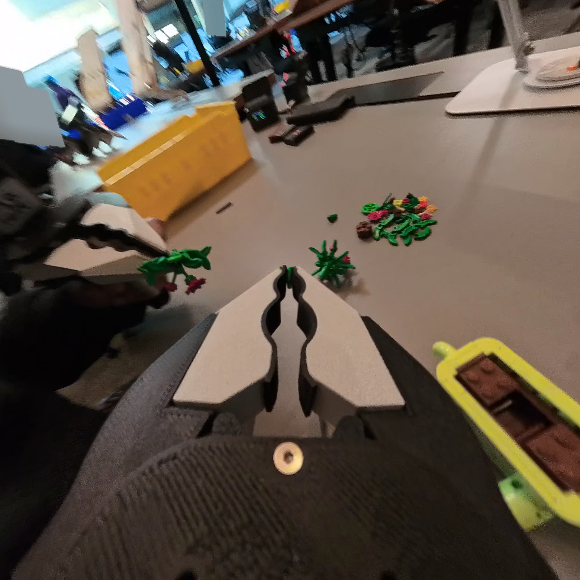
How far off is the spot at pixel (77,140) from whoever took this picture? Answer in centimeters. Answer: ~94.3 cm.
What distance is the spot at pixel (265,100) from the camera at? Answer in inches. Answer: ~23.4 in.
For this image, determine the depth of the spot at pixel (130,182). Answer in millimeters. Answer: ~414 mm.
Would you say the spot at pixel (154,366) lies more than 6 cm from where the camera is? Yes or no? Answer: Yes.
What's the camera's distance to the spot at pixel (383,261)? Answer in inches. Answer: ~9.1 in.
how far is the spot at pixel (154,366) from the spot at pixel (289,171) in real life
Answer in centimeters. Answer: ~42.2 cm.
